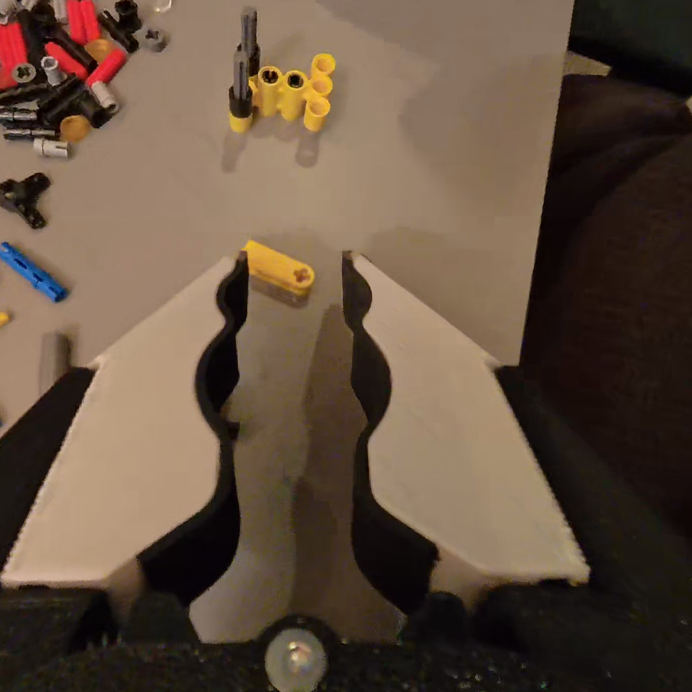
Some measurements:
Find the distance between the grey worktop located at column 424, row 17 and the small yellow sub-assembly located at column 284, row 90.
Approximately 7.1 cm.
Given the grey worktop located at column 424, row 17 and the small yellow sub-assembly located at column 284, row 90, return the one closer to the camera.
The small yellow sub-assembly.
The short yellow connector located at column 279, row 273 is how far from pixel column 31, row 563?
Approximately 10.8 cm.
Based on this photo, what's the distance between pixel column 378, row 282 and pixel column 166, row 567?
Approximately 7.3 cm.
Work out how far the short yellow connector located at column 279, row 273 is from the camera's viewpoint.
Approximately 15.8 cm.
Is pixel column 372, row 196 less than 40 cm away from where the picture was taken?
Yep.
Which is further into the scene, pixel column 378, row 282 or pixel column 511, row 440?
Pixel column 378, row 282.
